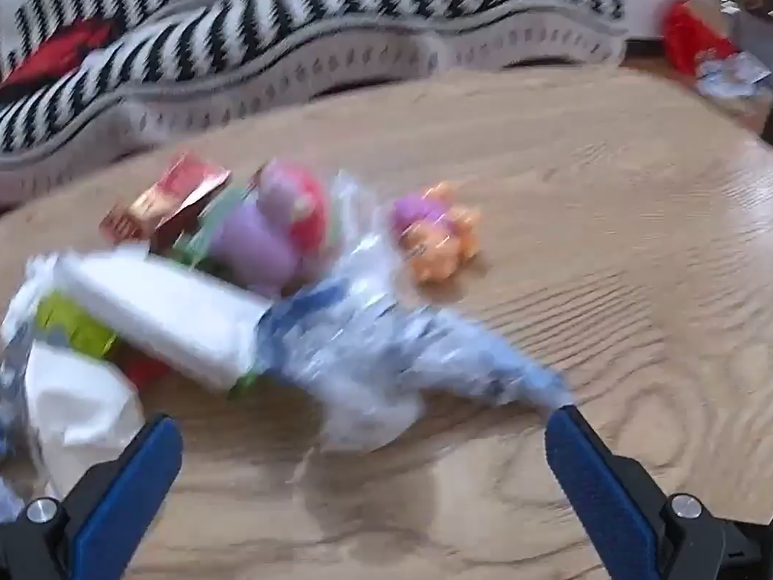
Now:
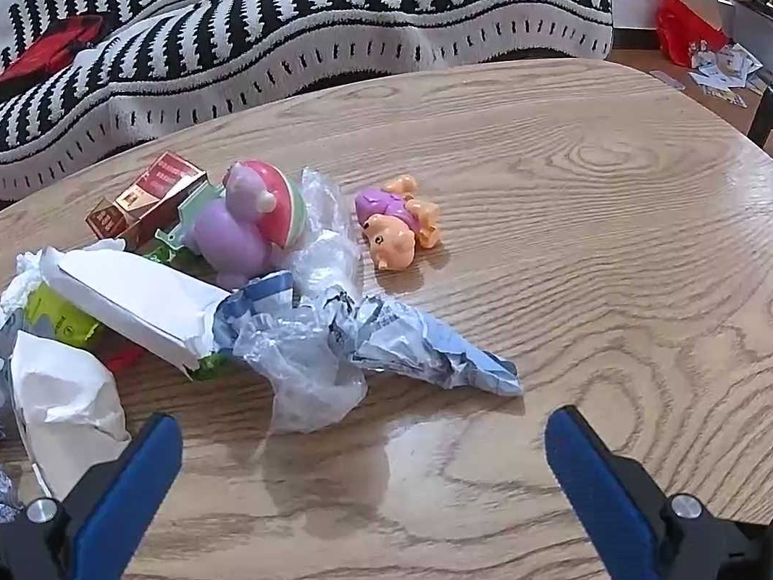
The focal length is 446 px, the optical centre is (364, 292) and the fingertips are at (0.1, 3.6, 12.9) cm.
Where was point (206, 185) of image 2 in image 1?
[230, 189]
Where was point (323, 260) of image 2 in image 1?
[363, 270]
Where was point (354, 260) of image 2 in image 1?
[395, 270]
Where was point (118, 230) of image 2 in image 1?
[134, 236]
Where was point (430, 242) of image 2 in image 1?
[471, 252]
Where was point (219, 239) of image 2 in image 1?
[248, 247]
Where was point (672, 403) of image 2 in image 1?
[715, 416]
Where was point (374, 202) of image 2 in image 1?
[413, 210]
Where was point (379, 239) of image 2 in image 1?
[421, 248]
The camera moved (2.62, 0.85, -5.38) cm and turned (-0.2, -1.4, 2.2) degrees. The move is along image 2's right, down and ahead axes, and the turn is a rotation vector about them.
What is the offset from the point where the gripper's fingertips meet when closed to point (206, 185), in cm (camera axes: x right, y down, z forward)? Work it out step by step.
Same point in image 1: (230, 189)
Lens distortion: too large to triangulate
Depth ≈ 28.0 cm
Right of the camera ≈ -10.6 cm
Down from the camera ≈ -7.2 cm
Offset = (right, down, depth) − fingertips = (-10.6, -7.2, 28.0) − (0.1, 3.6, 12.9) = (-10.7, -10.8, 15.1) cm
Between the fingers? no
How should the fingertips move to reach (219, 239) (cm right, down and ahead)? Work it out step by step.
Same point in image 1: (248, 247)
Lens distortion: too large to triangulate
Depth ≈ 22.9 cm
Right of the camera ≈ -7.8 cm
Down from the camera ≈ -2.8 cm
Offset = (right, down, depth) − fingertips = (-7.8, -2.8, 22.9) − (0.1, 3.6, 12.9) = (-7.9, -6.4, 10.0) cm
Between the fingers? no
